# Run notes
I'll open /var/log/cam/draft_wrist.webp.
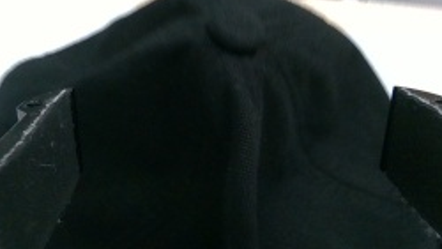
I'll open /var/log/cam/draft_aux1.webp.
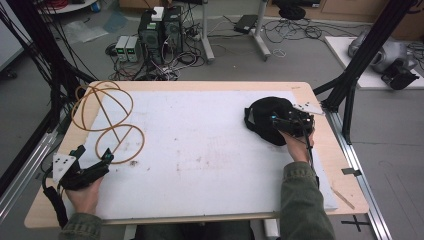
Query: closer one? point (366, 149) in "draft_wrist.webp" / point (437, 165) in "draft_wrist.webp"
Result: point (437, 165) in "draft_wrist.webp"
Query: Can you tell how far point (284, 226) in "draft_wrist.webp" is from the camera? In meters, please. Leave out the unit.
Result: 0.129
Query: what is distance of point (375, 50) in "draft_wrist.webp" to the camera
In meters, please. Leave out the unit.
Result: 0.301
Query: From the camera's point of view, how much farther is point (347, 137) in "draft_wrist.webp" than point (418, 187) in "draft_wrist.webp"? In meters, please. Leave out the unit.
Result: 0.055
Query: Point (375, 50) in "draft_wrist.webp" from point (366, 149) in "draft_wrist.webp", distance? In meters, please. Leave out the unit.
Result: 0.174
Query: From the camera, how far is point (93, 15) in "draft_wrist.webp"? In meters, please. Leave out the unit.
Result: 0.295
